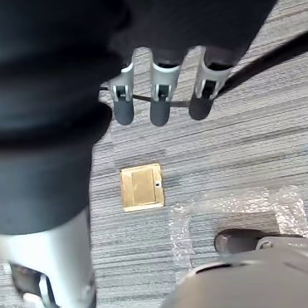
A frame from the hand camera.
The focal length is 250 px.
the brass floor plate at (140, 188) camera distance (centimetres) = 67.3
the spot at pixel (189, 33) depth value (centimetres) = 7.1
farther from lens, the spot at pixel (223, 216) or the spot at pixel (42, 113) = spot at pixel (223, 216)
